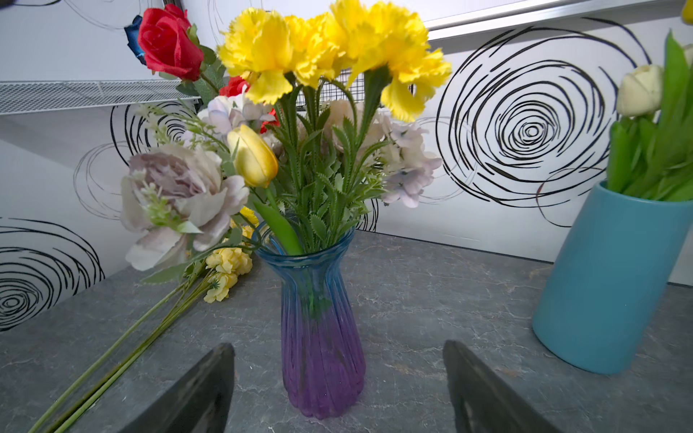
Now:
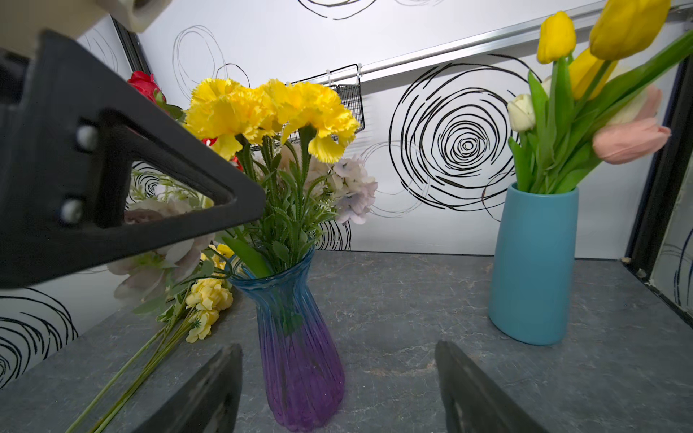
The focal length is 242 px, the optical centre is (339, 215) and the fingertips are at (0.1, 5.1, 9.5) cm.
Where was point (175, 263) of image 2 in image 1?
[199, 228]
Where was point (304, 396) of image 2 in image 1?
[323, 380]
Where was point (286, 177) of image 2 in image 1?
[340, 136]
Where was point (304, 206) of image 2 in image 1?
[353, 176]
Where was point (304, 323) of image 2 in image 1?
[332, 309]
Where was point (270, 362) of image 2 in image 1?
[291, 341]
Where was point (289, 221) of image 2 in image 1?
[335, 192]
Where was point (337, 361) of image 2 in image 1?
[360, 350]
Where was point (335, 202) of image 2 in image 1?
[387, 177]
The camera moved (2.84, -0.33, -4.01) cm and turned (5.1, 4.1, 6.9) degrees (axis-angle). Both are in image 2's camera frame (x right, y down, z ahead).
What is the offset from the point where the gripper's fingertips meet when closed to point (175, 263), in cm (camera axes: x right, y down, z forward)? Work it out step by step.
Match in image 1: (199, 228)
Lens distortion: small
Corrected for the turn = (199, 228) rotated by (-5.1, -4.1, -6.9) degrees = (177, 270)
Parallax in y = 270 - 263 = 7 px, too small to triangulate
Depth by eye ≈ 17.3 cm
Right of the camera ≈ -11.7 cm
Down from the camera ≈ 3.2 cm
From the fingertips = (right, down, depth) - fingertips = (-11.7, 3.2, 17.3) - (0.1, 5.1, 9.5) = (-11.8, -1.9, 7.8) cm
Between the fingers? no
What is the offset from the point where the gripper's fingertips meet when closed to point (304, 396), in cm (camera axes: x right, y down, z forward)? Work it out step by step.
Match in image 1: (323, 380)
Lens distortion: small
Corrected for the turn = (323, 380) rotated by (-5.1, -4.1, -6.9) degrees = (327, 416)
Parallax in x = 327 - 304 = 23 px
Pixels from centre = 327 - 339 = -12 px
Depth = (focal length · move right - pixels from centre · move ahead) / parallax = (242 · 2.84 - (-12) · (-4.01)) / 23 = (687.28 - 48.12) / 23 = 639.16 / 23 = 27.8 cm
Right of the camera ≈ -3.9 cm
Down from the camera ≈ 19.4 cm
From the fingertips = (right, down, depth) - fingertips = (-3.9, 19.4, 27.8) - (0.1, 5.1, 9.5) = (-4.0, 14.3, 18.3) cm
Between the fingers? no
